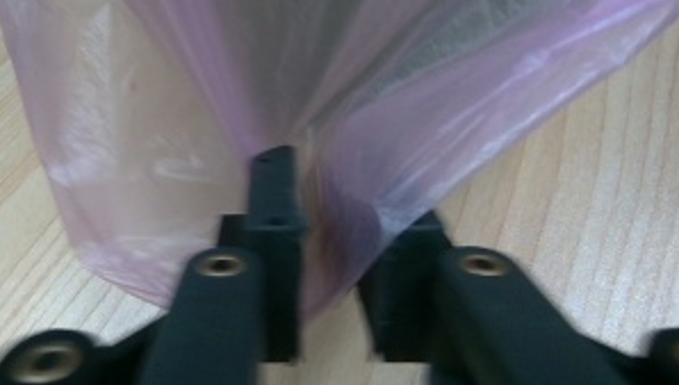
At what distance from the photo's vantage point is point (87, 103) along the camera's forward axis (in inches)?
6.20

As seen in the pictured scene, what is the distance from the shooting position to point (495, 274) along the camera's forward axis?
0.075 m

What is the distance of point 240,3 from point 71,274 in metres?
0.093

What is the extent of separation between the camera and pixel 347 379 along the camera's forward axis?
0.405ft

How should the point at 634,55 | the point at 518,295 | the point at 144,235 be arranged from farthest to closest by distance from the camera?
the point at 634,55 > the point at 144,235 > the point at 518,295

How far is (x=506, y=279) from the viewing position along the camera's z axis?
74mm

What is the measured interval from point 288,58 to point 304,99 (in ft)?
0.046

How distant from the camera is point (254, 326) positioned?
0.202 feet

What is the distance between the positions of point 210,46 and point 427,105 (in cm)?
6.3

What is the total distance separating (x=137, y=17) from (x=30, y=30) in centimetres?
4.7

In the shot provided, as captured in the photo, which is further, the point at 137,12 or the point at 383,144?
the point at 137,12

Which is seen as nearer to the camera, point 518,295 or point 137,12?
point 518,295

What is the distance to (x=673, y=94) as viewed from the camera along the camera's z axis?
16.8 centimetres

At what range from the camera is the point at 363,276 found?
88 mm

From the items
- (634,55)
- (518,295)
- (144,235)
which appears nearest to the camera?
(518,295)

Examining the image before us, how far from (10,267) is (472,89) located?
14.1 centimetres

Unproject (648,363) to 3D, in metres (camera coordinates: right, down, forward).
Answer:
(0.037, 0.020, 0.064)

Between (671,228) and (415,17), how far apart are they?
0.090m

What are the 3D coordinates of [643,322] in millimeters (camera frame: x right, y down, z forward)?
(74, 32, 130)

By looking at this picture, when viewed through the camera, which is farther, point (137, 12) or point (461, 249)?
point (137, 12)

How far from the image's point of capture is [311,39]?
0.443 ft

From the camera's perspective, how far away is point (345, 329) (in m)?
0.127

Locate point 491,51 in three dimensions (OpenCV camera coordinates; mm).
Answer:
(40, -37, 135)
